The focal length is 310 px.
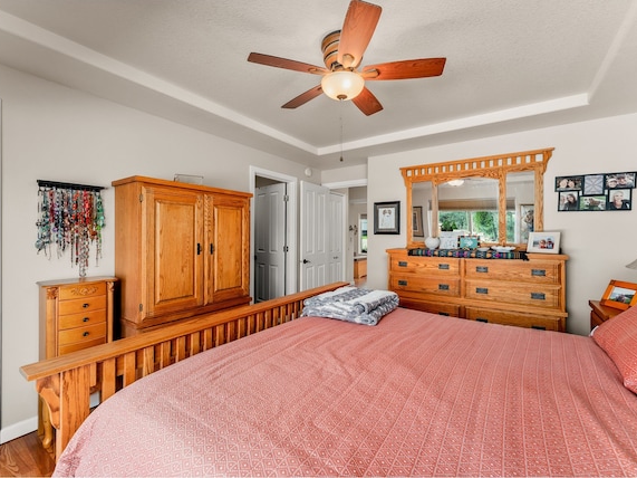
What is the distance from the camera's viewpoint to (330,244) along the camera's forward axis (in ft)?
16.6

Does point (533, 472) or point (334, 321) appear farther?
point (334, 321)

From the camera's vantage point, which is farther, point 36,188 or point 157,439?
point 36,188

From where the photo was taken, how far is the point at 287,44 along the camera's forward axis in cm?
199

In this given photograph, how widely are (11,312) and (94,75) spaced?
174 centimetres

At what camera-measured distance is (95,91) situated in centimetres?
233

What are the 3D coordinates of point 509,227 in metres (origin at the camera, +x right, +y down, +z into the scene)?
(2.11, -0.13, 3.49)

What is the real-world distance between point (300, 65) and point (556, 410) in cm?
189

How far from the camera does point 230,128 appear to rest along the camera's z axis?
3201mm

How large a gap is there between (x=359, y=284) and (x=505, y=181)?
15.2 feet

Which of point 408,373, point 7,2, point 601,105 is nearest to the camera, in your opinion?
point 408,373

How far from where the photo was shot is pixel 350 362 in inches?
53.6

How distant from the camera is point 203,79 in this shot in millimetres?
2400

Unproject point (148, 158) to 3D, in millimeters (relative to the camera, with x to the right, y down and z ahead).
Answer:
(-1590, -756, 2780)

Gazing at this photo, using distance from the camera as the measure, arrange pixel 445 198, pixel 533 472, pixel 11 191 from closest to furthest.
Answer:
pixel 533 472, pixel 11 191, pixel 445 198

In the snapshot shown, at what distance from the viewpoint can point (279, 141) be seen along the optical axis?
3.63 m

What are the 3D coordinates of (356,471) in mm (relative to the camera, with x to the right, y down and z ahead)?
(90, 561, 742)

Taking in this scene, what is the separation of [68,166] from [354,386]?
8.45 ft

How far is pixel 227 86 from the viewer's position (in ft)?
8.25

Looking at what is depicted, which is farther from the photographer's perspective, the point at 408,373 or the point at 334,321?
the point at 334,321

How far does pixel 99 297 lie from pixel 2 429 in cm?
100

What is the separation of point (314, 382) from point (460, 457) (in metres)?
0.53

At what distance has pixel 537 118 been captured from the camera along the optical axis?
303 centimetres
